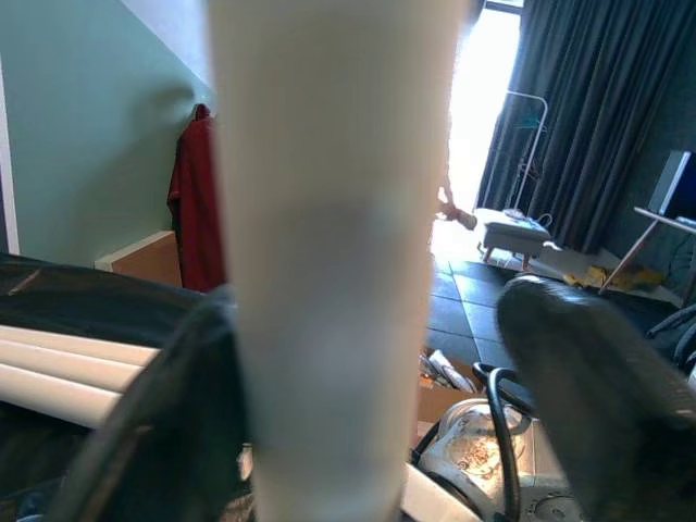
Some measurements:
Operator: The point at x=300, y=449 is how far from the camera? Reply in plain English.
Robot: 70 mm from the camera.
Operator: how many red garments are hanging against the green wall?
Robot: There is one red garment there.
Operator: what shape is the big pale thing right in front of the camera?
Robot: It's shaped like an upright cylinder.
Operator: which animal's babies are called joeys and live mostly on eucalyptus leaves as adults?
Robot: The koala
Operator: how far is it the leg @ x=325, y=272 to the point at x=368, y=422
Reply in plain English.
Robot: ~28 mm
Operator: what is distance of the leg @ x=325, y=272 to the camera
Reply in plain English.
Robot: That's 57 mm.
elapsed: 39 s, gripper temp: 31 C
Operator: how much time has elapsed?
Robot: 39 s have elapsed.
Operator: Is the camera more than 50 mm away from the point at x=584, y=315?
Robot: yes
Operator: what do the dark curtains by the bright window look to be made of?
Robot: They seem to be made of fabric.
